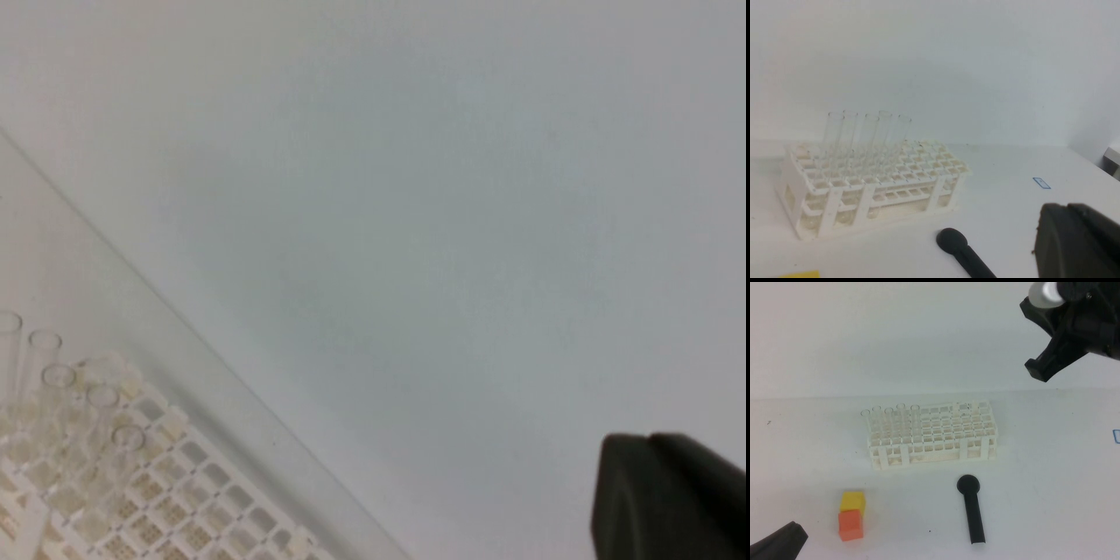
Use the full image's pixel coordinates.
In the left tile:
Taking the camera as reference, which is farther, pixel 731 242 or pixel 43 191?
pixel 43 191

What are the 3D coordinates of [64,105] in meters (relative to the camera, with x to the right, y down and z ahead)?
(-0.242, -0.148, 0.575)

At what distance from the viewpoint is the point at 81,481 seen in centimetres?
40.6

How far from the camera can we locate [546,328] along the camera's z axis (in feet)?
1.261

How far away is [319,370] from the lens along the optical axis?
19.67 inches

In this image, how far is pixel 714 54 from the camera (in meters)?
0.296

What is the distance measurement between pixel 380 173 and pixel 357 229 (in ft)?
0.133

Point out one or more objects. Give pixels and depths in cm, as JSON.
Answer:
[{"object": "rack", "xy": [129, 501], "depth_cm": 41.6}]

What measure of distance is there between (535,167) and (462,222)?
54 millimetres

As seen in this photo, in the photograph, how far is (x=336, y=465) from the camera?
513 millimetres

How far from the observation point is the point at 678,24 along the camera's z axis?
300mm

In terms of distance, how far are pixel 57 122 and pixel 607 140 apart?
1.483 feet

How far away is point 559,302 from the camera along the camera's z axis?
37.4 cm

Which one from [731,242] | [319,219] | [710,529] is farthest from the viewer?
[319,219]

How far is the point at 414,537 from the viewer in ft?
1.588

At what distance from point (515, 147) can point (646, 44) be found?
77 mm

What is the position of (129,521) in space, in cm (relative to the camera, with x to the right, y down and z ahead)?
(-13.4, 13.3, 40.4)

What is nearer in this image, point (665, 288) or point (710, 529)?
point (710, 529)
